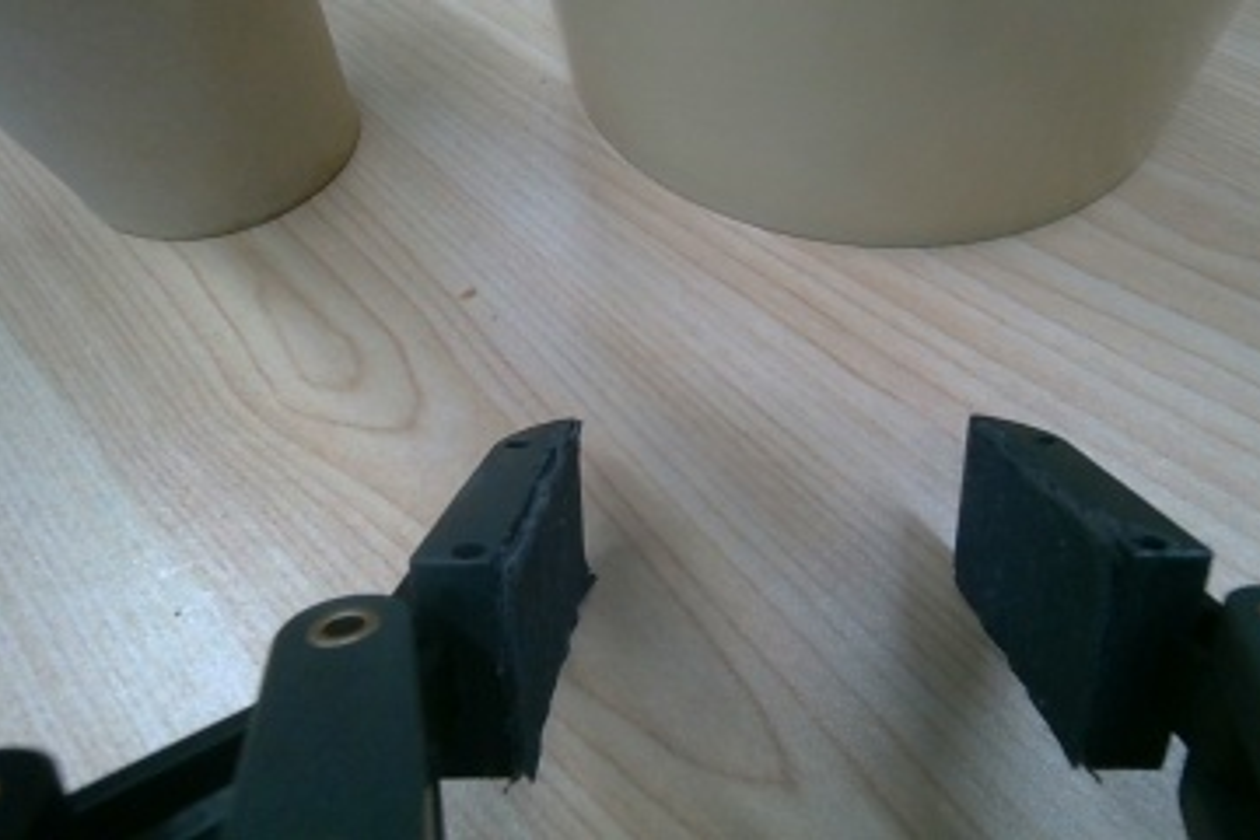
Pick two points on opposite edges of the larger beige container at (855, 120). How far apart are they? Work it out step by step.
Real size ≈ 10.6 cm
Opposite edges: (596, 122), (1163, 122)
Size in the image = 1163 - 596 = 567 px
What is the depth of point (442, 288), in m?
0.14
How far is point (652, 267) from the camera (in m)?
0.14
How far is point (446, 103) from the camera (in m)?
0.16
